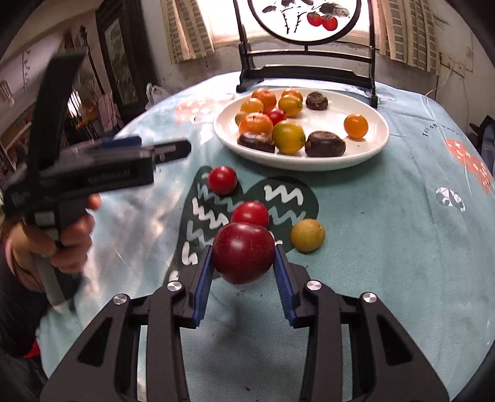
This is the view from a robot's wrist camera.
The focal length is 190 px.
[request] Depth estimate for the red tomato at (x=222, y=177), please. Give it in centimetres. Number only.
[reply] 18.8
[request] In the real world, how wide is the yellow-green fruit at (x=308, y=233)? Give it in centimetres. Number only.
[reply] 2.6
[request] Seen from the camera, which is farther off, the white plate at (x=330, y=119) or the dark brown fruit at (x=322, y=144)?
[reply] white plate
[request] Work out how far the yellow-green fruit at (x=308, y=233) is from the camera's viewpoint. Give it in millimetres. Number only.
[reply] 131
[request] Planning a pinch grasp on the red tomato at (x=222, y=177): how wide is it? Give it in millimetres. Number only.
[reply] 31
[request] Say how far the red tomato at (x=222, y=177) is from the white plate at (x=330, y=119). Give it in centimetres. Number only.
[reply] 21.4
